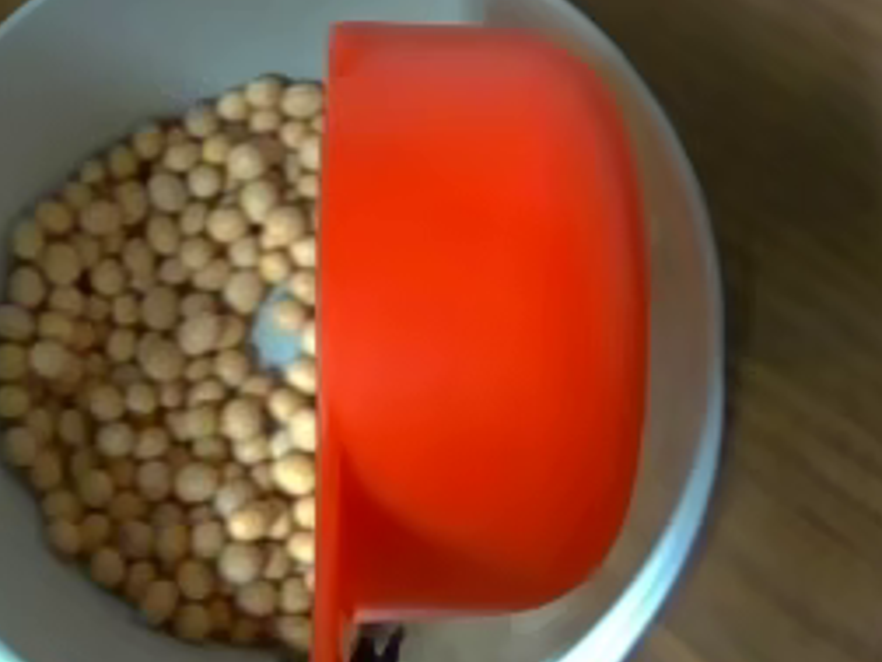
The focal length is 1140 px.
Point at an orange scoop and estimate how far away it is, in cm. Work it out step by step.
Position in the image: (481, 267)
Edges: (320, 401), (642, 408)
Size in the image = sqrt((642 - 320)^2 + (408 - 401)^2) = 322 px
Physical size ≈ 2.8 cm
Distance from the camera = focal length * physical size / size in the image = 1140 * 2.8 / 322 = 9.9 cm
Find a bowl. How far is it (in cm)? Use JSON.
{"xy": [194, 8], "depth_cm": 17.8}
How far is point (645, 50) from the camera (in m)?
0.241
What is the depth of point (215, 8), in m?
0.179
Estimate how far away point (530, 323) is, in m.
0.094
